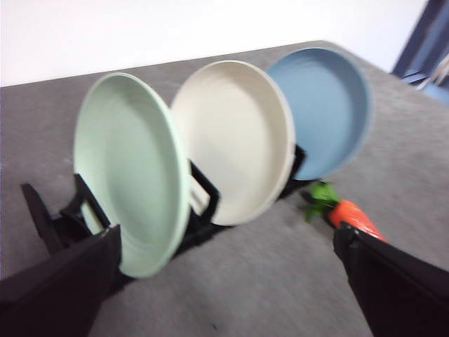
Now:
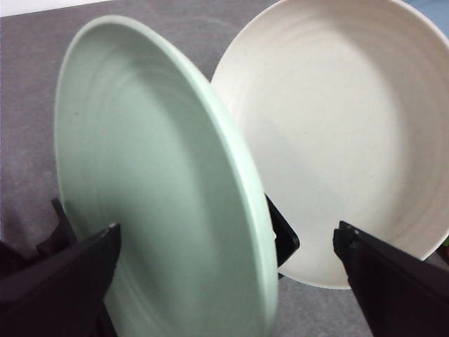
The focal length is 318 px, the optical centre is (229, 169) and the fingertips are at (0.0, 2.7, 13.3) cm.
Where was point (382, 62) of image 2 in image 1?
[256, 98]
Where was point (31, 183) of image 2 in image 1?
[50, 183]
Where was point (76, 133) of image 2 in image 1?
[89, 140]
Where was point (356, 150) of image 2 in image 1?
[249, 146]
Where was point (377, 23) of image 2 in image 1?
[251, 78]
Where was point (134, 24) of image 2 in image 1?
[128, 75]
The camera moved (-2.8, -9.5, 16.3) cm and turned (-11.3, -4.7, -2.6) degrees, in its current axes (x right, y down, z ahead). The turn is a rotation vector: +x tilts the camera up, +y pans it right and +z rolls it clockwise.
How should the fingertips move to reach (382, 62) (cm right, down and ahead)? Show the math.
In image 1: (256, 98)
Lens distortion: small
Corrected for the turn = (256, 98) rotated by (11.3, 4.7, 2.6) degrees = (290, 29)
Parallax in x = 290 − 382 = -92 px
Pixels from centre = 290 − 229 = 61 px
Depth = (focal length × move right − pixels from centre × move ahead) ÷ parallax = (318 × (-2.8) − 61 × 16.3) ÷ (-92) = (-890.4 − 994.3) ÷ (-92) = -1884.7 ÷ (-92) = 20.5 cm
Right of the camera = (x − centre x) × depth ÷ focal length = (382 − 229) × 20.5 ÷ 318 = 9.9 cm
Down from the camera = (y − centre y) × depth ÷ focal length = (62 − 169) × 20.5 ÷ 318 = -6.9 cm
From the fingertips = (right, down, depth) − fingertips = (9.9, -6.9, 20.5) − (0.0, 2.7, 13.3) = (9.9, -9.6, 7.2) cm
Would the fingertips close on that exact spot? no
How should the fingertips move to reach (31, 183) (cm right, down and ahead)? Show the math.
In image 1: (50, 183)
Lens distortion: small
Corrected for the turn = (50, 183) rotated by (11.3, 4.7, 2.6) degrees = (82, 113)
Parallax in y = 113 − 183 = -70 px
Pixels from centre = 113 − 169 = -56 px
Depth = (focal length × move down − pixels from centre × move ahead) ÷ parallax = (318 × (-9.5) − (-56) × 16.3) ÷ (-70) = (-3021 − (-912.8)) ÷ (-70) = -2108.2 ÷ (-70) = 30.1 cm
Right of the camera ≈ -18.6 cm
Down from the camera ≈ 1.4 cm
From the fingertips = (right, down, depth) − fingertips = (-18.6, 1.4, 30.1) − (0.0, 2.7, 13.3) = (-18.6, -1.3, 16.8) cm
Would the fingertips close on that exact spot? no
